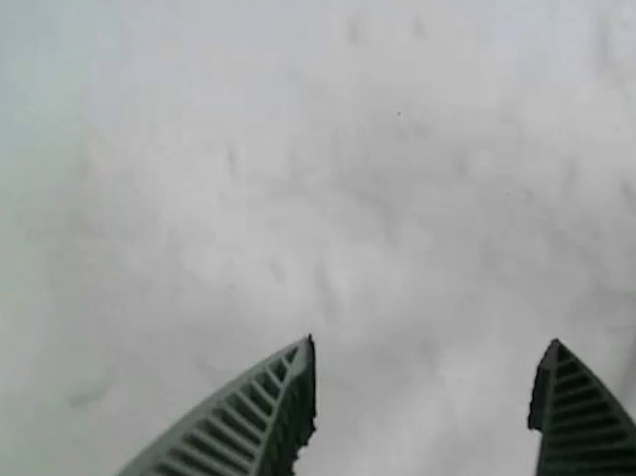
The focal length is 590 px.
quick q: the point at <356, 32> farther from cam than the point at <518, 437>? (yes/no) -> Yes
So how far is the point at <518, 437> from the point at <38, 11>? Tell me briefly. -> Around 18.5 cm, point to point.
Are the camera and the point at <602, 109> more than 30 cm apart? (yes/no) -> No
